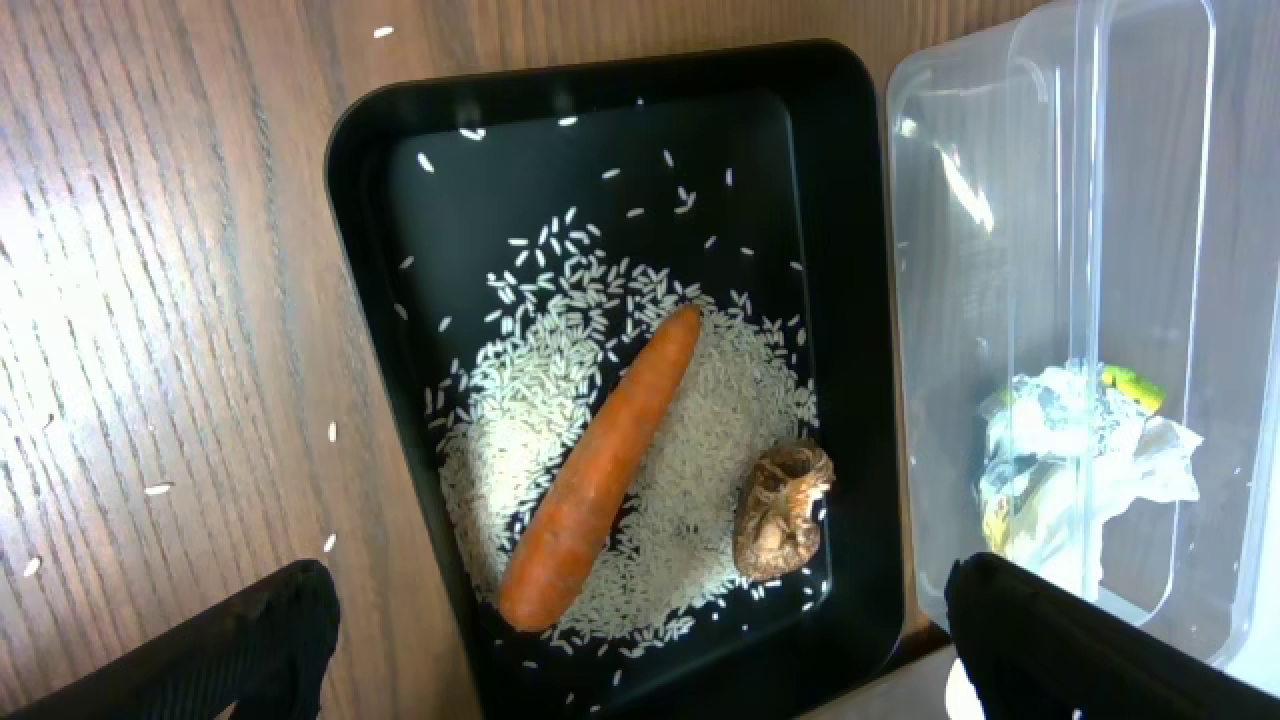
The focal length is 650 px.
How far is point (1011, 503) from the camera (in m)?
0.338
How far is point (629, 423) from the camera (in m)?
0.241
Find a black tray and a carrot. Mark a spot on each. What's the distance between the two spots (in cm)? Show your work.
Black tray: pixel (763, 111), depth: about 25.8 cm
Carrot: pixel (563, 543), depth: about 23.4 cm
Difference across the image: about 18.2 cm
Depth difference = 25.8 - 23.4 = 2.4 cm
Distance = sqrt(difference across the image^2 + depth difference^2) = sqrt(18.2^2 + 2.4^2) = 18.4 cm
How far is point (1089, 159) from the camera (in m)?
0.325
